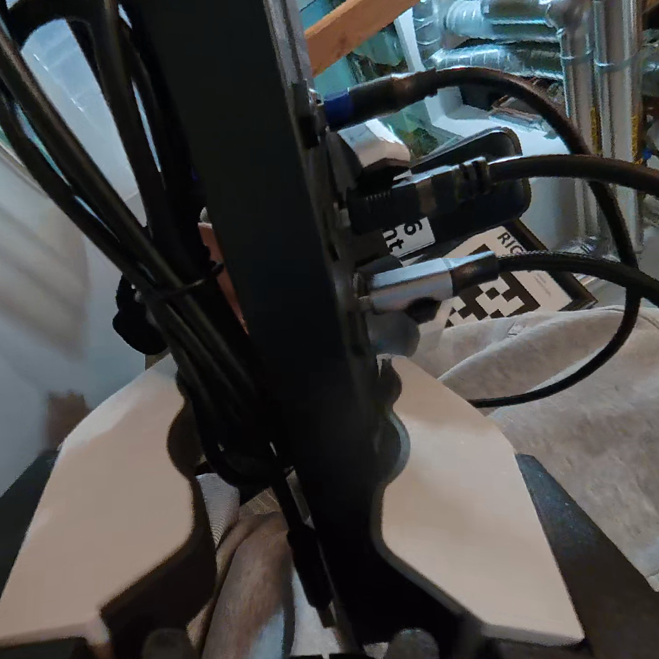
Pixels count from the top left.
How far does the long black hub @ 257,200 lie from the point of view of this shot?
Around 9.1 cm
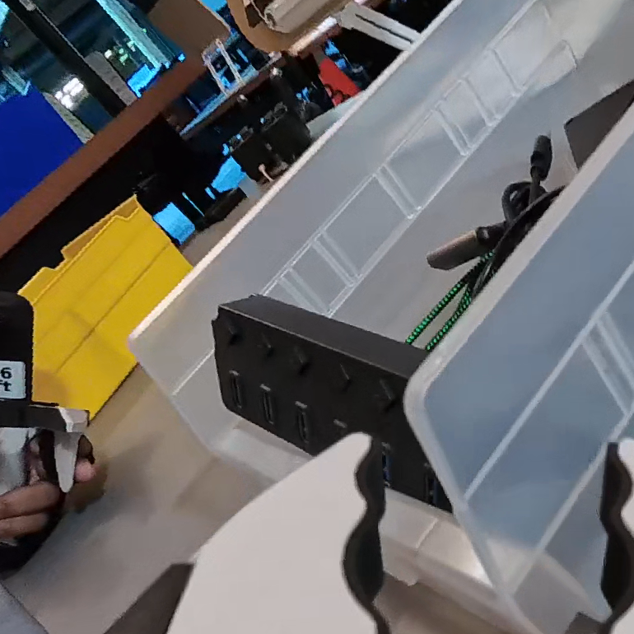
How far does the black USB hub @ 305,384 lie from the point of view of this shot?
Around 21.4 cm
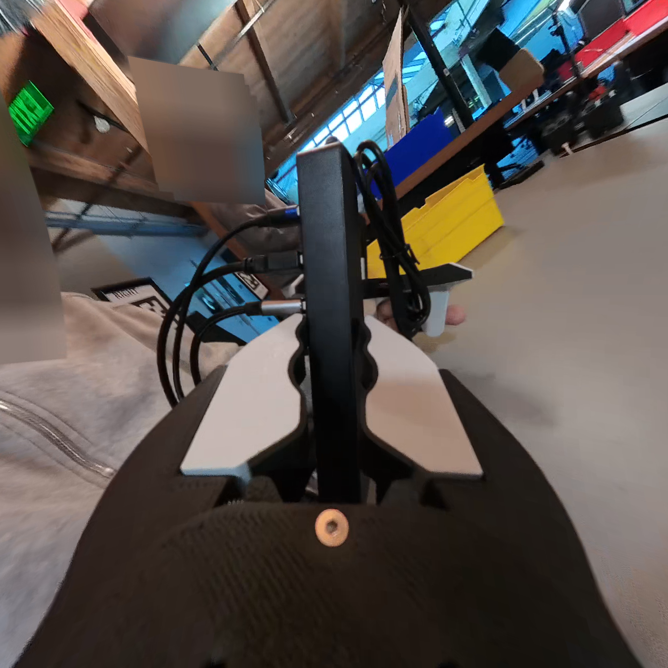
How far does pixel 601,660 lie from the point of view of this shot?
Around 4.0 cm
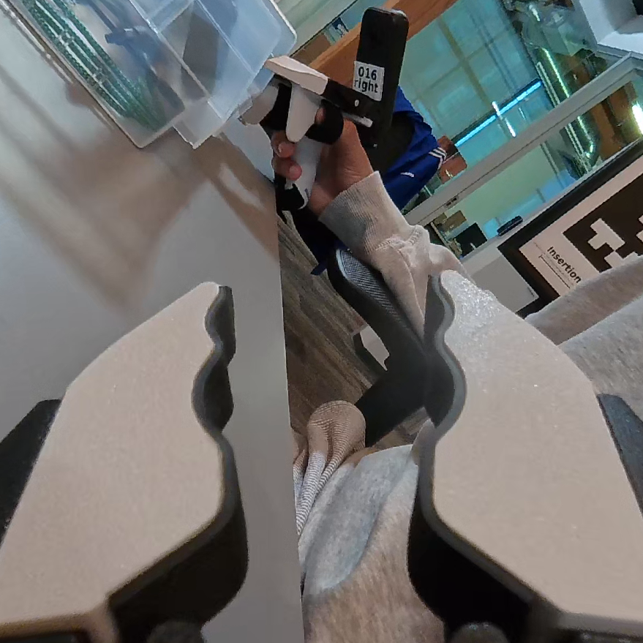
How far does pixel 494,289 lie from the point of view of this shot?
Around 290.9 cm
